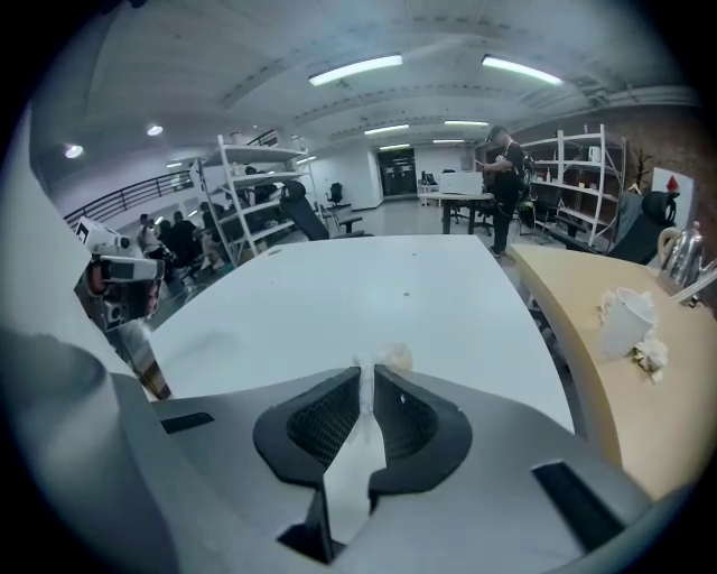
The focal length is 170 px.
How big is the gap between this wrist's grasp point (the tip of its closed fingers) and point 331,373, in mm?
82

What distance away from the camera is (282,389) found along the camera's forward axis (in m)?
0.16

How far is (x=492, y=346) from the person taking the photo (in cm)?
15.9

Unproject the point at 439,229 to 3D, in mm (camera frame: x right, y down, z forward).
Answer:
(1412, -1089, 3023)

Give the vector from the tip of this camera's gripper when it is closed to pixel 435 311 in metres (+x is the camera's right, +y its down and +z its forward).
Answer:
(0.103, -0.018, 0.119)

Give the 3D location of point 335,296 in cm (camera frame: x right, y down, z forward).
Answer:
(-5.3, 1.8, 29.5)

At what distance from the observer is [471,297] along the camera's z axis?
23.5cm

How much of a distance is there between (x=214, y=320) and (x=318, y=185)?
7304 mm

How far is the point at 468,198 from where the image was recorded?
58.09 inches

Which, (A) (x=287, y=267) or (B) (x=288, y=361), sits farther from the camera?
(A) (x=287, y=267)

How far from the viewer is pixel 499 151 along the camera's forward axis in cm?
246.9

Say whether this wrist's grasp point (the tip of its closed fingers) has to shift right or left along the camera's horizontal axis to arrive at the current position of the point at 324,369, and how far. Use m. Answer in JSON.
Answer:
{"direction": "left", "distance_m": 0.039}

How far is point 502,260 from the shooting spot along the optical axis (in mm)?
1621

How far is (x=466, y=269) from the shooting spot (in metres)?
0.30

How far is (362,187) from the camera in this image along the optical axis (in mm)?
5868

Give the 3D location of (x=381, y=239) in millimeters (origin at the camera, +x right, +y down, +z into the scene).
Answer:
(49, -147, 524)

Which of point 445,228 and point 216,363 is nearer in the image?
point 216,363

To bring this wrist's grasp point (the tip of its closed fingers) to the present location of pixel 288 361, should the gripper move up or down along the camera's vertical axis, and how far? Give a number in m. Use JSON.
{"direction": "down", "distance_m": 0.041}

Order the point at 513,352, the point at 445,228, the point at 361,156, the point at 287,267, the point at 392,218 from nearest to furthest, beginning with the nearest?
1. the point at 513,352
2. the point at 287,267
3. the point at 445,228
4. the point at 392,218
5. the point at 361,156

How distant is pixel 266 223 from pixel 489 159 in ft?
16.30

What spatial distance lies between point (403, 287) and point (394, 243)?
8.76 inches

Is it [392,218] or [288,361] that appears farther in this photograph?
[392,218]

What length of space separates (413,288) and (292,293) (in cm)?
23.3

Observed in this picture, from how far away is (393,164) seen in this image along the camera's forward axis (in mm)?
5395

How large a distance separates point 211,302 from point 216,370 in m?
0.28

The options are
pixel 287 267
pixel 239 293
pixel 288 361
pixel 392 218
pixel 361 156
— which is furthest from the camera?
pixel 361 156

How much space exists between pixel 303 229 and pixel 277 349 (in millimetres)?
1156
